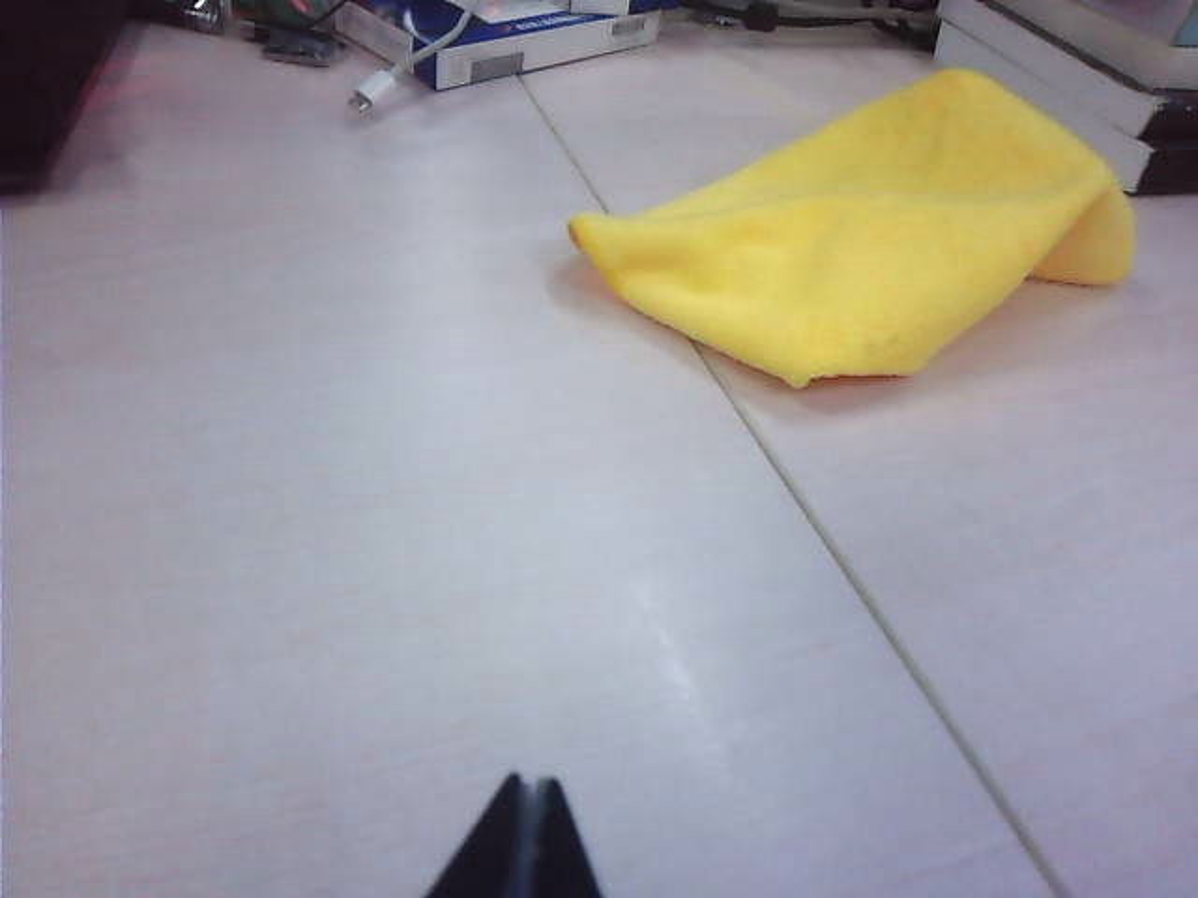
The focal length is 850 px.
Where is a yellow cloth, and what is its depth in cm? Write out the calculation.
Location: (847, 253)
Opposite edges: (668, 324), (1095, 155)
Size in the image = √((1095 - 668)² + (324 - 155)²) = 459 px
Physical size ≈ 19.2 cm
Distance from the camera = focal length · physical size / size in the image = 850 · 19.2 / 459 = 35.6 cm
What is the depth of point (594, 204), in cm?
40.5
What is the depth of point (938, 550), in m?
0.270
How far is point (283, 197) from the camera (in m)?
0.373
